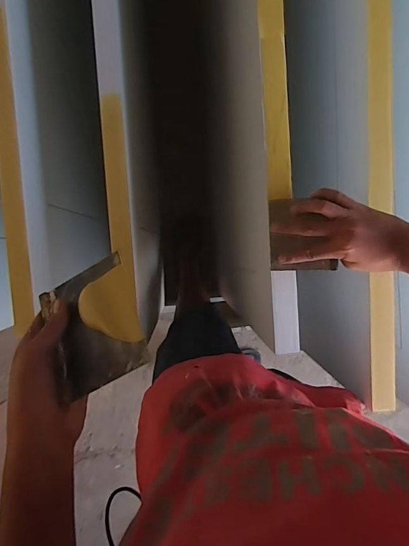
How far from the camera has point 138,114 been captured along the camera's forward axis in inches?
49.61

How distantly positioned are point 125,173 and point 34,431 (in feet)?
1.403

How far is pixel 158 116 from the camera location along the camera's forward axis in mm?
1298

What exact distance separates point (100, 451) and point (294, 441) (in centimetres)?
126.9

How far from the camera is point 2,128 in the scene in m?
0.619

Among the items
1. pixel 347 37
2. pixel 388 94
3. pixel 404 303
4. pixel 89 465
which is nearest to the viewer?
pixel 388 94

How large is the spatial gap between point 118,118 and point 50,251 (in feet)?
0.941

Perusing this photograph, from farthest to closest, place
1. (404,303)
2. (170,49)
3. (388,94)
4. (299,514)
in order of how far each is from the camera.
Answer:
(170,49) → (404,303) → (388,94) → (299,514)

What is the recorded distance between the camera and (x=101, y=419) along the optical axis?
4.626 feet

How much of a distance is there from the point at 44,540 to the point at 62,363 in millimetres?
148

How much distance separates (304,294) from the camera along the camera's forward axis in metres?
0.733

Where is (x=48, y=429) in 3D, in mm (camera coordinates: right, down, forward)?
(-136, 136, 339)

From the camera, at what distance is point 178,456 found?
1.324 feet

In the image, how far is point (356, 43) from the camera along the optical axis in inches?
24.29

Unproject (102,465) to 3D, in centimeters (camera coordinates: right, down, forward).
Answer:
(-37.9, 71.1, 144.0)

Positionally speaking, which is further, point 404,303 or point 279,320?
point 404,303

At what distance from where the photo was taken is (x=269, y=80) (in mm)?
525

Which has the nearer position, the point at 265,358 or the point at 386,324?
the point at 386,324

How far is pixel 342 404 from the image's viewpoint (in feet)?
1.907

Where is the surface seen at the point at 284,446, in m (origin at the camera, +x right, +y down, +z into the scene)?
(0.074, 0.160, 0.360)

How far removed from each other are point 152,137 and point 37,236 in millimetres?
739

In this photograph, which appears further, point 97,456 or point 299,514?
point 97,456

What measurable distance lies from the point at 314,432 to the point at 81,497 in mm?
1348
